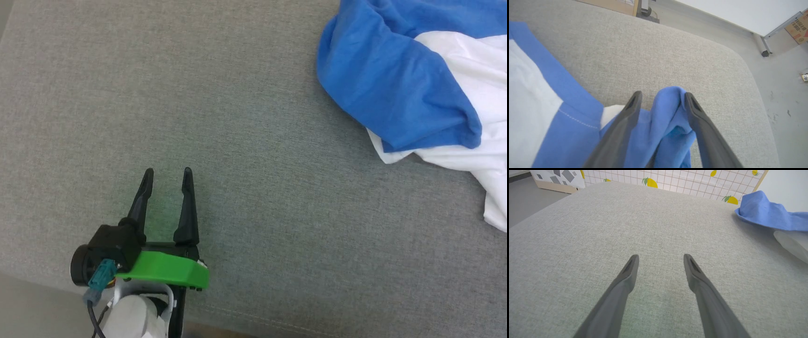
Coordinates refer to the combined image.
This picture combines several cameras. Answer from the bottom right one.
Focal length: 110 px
Depth reading at the cushion at <626, 216>? Round it.
=> It's about 21 centimetres away.
Work out how far the shirt at <761, 209> is from the camera's viewpoint. Round it.
=> Around 20 centimetres.
For pixel <574, 278> and the white tiled wall at <686, 179>, which is farther from the camera?
=> The white tiled wall at <686, 179>, I'd say.
In terms of depth, which comes first from the camera: pixel <628, 324> or pixel <617, 268>?
=> Looks like pixel <628, 324>.
